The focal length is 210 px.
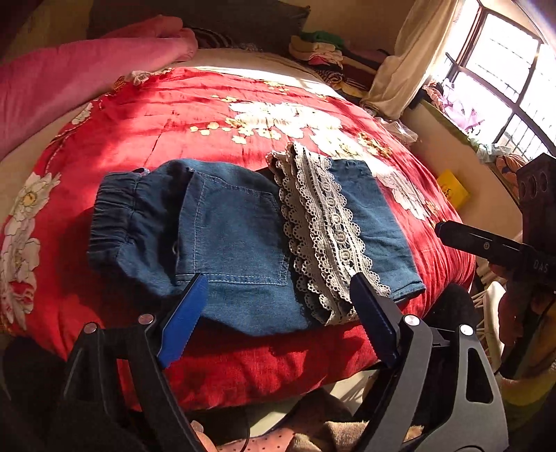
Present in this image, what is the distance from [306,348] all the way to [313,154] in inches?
8.65

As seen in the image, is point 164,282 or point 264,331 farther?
point 264,331

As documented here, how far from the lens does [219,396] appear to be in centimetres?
13.6

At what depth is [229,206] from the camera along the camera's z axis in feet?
0.615

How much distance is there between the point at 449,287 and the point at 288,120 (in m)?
0.455

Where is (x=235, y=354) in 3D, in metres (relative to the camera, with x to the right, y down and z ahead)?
(-0.034, 0.108, 0.148)

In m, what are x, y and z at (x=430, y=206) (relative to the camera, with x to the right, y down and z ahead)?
(0.338, -0.033, 0.385)

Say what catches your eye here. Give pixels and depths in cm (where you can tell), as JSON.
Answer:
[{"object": "red floral quilt", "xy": [181, 115], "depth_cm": 31.0}, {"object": "white lace trim band", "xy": [323, 229]}, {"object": "denim pants", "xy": [240, 239], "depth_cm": 17.8}]

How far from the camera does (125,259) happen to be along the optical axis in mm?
112

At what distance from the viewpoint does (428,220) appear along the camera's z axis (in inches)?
13.73

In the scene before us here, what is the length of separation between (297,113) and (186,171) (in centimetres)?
37.5

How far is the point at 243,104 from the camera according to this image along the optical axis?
0.403 meters

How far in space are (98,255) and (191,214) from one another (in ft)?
0.261

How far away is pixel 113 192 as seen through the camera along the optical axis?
0.127 m

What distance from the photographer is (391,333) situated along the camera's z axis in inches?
2.52

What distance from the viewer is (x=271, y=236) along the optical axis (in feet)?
0.667

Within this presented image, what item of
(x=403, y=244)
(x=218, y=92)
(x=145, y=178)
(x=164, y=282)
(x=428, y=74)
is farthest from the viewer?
(x=428, y=74)

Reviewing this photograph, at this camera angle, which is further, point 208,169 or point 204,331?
point 208,169
